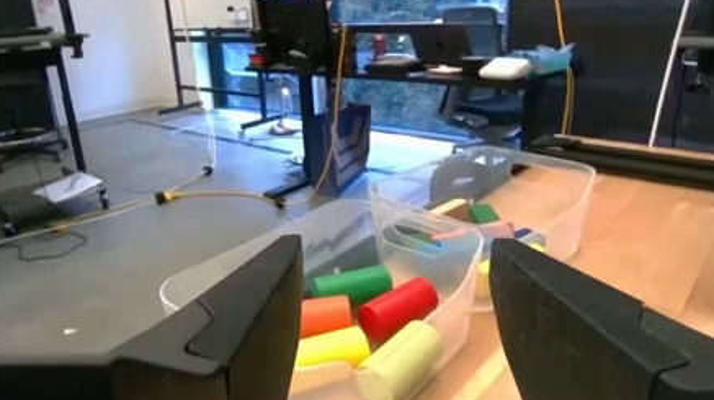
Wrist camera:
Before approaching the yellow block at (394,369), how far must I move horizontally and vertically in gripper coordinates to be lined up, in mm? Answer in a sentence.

To center the yellow block at (394,369) on the tool axis, the gripper moves 25mm right and 168mm down.

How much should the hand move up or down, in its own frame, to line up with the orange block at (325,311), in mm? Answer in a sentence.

The up/down offset of the orange block at (325,311) from the tool axis, in the end effector's frame, is 167mm down.

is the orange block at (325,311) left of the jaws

yes

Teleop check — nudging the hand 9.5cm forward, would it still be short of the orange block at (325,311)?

yes

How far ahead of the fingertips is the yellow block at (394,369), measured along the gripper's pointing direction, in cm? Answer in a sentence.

The yellow block at (394,369) lies ahead of the gripper tips, along the gripper axis, by 16.5cm.

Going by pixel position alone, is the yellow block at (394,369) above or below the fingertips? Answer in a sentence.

In the photo, the yellow block at (394,369) is below the fingertips.

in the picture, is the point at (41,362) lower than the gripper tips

Yes.

